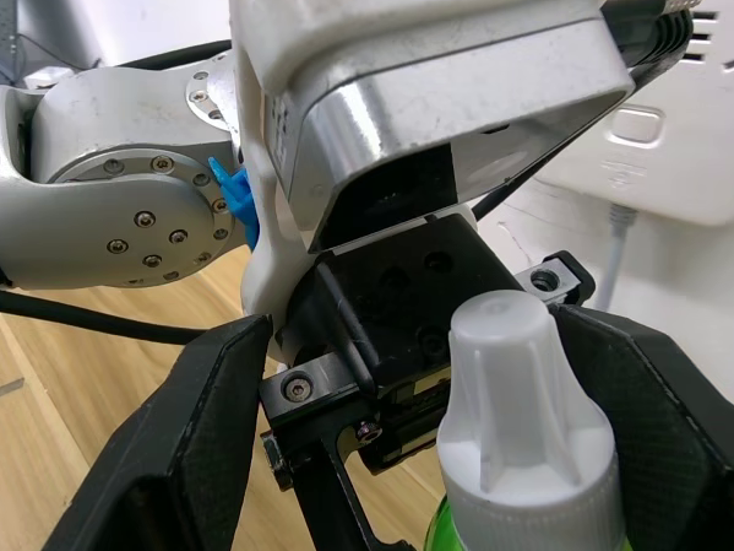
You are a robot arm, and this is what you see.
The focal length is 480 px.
Along the camera's viewing axis, the spot at 722,333 is twenty-four centimetres out.
Along the camera's viewing axis, the spot at 533,27 is six centimetres out.
Along the camera's viewing axis, the white cap at 518,398 is seven centimetres out.
Along the camera's viewing axis, the spot at 413,266 is eleven centimetres out.
Along the camera's viewing axis, the spot at 39,369 is thirty-four centimetres out.
Along the camera's viewing axis, the spot at 313,396 is ten centimetres out.
